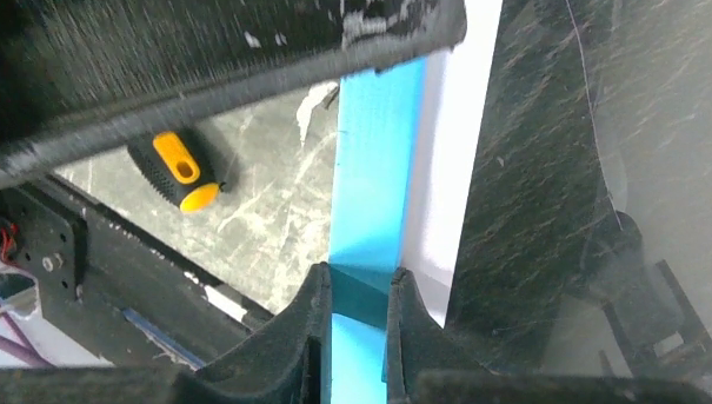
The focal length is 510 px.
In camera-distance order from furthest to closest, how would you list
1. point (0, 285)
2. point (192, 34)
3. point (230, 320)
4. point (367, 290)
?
1. point (0, 285)
2. point (230, 320)
3. point (367, 290)
4. point (192, 34)

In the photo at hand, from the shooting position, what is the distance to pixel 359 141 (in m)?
0.128

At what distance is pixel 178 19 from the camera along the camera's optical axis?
0.236ft

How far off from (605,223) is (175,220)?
0.226 metres

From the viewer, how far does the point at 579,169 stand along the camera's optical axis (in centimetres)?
17.5

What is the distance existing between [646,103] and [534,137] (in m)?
0.037

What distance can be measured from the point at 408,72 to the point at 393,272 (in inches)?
2.07

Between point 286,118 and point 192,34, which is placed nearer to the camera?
point 192,34

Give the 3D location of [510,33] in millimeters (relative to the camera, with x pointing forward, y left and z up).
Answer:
(173, -53, 58)

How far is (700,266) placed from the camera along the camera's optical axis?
0.165 m

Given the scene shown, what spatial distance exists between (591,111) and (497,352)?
109 mm

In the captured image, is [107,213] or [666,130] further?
[107,213]

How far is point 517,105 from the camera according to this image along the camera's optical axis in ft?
0.589

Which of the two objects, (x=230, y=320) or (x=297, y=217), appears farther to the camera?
(x=230, y=320)

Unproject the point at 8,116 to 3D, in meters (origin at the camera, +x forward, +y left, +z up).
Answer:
(0.074, 0.048, 0.012)

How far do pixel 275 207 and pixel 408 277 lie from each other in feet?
0.442

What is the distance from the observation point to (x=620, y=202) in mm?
171

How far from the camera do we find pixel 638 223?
0.171m

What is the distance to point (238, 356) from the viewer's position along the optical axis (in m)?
0.082

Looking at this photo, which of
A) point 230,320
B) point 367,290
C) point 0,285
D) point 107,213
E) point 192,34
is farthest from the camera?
point 0,285

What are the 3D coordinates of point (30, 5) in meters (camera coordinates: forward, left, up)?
(0.070, 0.043, 0.026)

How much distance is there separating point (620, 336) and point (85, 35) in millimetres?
193

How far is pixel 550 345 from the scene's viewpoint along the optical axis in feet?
0.663
